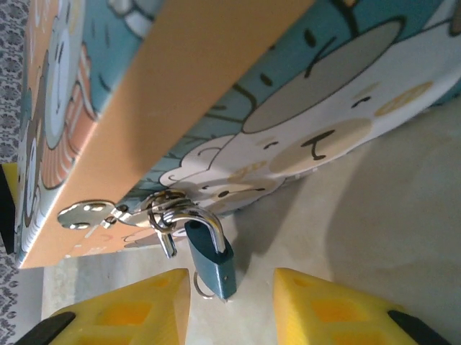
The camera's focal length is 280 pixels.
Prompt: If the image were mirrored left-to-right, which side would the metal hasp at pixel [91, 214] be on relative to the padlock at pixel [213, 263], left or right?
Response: Right.

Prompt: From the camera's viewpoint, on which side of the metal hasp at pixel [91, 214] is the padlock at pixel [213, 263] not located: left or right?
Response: Left.

